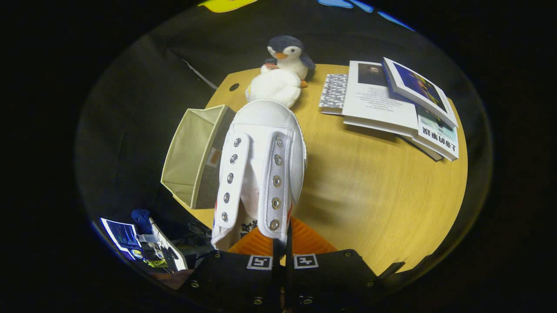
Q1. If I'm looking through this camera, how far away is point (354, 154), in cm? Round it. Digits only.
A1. 32

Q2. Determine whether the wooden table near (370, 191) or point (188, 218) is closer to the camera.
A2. wooden table near (370, 191)

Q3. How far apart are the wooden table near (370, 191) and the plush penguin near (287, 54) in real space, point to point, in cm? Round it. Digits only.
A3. 46

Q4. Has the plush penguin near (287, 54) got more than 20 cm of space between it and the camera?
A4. yep

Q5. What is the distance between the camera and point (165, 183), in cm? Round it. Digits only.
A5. 32

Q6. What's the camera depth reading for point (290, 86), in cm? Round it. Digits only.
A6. 33

